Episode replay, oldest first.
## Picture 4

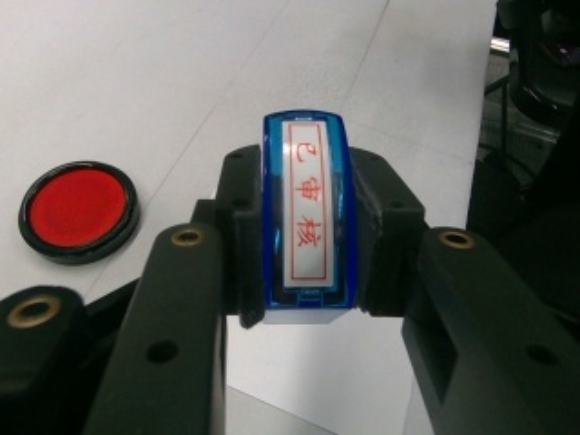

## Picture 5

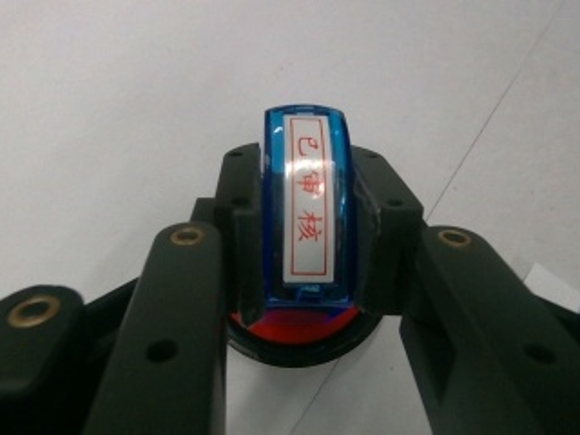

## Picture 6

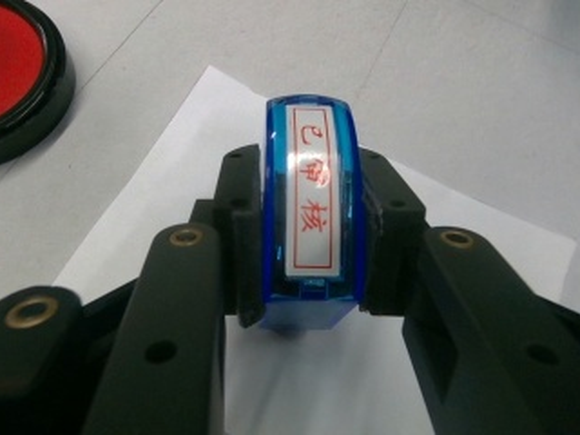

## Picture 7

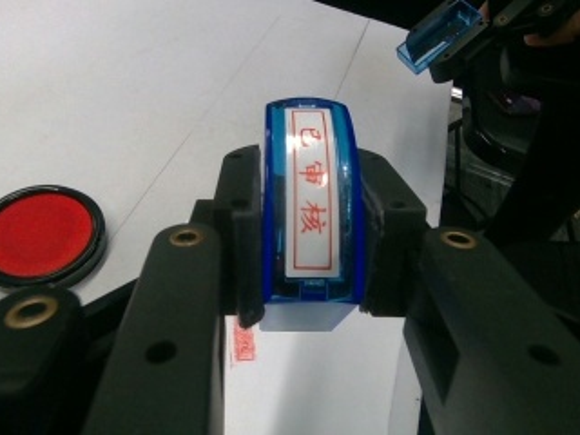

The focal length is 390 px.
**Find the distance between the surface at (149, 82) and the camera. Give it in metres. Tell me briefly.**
0.325 m, roughly.

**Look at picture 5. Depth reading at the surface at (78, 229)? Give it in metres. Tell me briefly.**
Roughly 0.149 m.

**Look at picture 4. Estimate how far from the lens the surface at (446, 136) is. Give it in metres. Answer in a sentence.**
Its depth is about 0.309 m.

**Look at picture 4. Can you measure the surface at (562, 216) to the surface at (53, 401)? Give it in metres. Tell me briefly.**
Around 0.342 m, point to point.

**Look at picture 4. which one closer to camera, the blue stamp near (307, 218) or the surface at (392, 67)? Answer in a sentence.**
The blue stamp near (307, 218) is nearer.

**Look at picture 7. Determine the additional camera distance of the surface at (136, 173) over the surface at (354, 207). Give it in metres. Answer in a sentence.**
It's 0.171 m deeper.

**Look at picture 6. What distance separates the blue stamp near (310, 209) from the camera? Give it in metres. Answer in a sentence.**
It's about 0.094 m away.

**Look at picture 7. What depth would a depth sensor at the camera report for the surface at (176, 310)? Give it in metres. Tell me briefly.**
Looks like 0.060 m.

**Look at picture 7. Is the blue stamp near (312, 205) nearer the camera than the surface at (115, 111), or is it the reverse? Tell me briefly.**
The blue stamp near (312, 205), I think.

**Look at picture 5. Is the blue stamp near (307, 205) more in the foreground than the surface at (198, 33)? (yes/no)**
Yes.

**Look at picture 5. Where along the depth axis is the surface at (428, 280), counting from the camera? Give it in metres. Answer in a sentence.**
That's 0.076 m.

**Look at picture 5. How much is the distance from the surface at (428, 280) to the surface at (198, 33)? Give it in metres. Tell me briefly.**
Roughly 0.161 m.

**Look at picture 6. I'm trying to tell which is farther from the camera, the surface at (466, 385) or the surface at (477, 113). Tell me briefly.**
Looks like the surface at (477, 113).

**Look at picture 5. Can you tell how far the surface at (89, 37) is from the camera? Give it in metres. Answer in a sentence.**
It's 0.182 m away.

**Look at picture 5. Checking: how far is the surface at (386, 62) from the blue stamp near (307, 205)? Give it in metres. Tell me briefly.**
Roughly 0.109 m.

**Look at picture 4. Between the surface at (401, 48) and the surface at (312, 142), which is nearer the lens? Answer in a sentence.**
The surface at (312, 142) is closest.

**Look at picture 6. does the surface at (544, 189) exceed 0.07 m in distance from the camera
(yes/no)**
Yes.

